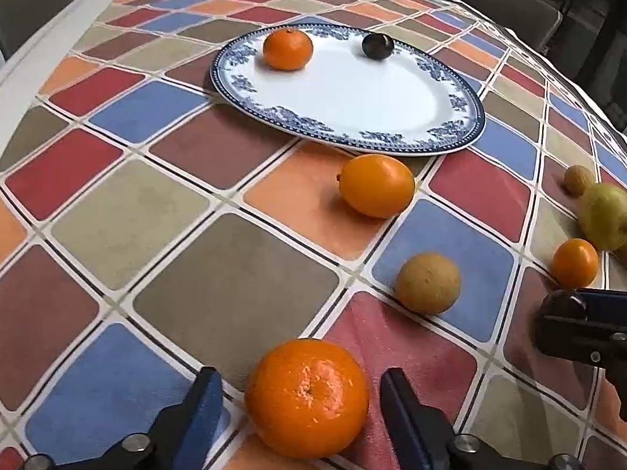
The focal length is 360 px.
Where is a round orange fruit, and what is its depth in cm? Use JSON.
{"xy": [306, 402], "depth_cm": 10.0}
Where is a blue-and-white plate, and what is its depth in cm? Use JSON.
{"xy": [406, 103], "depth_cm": 24.5}
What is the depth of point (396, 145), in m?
0.197
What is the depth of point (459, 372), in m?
0.144
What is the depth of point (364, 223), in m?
0.179
